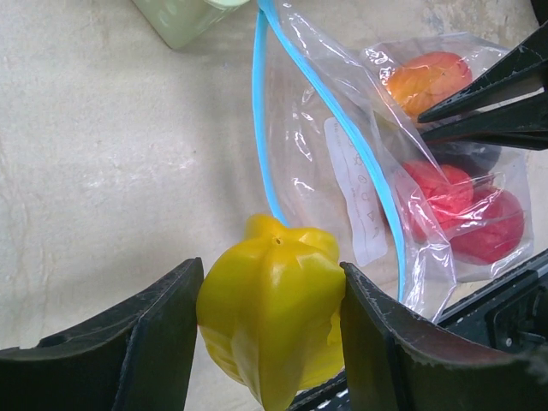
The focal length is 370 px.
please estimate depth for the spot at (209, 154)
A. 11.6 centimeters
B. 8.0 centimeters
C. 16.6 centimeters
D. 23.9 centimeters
D
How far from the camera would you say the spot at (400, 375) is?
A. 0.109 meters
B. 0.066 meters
B
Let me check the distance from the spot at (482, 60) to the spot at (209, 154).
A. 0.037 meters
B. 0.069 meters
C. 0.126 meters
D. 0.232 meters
D
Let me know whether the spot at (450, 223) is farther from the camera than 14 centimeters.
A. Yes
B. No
A
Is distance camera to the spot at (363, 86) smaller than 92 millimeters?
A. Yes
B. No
B
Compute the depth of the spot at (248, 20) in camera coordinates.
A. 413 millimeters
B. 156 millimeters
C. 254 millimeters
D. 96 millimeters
C
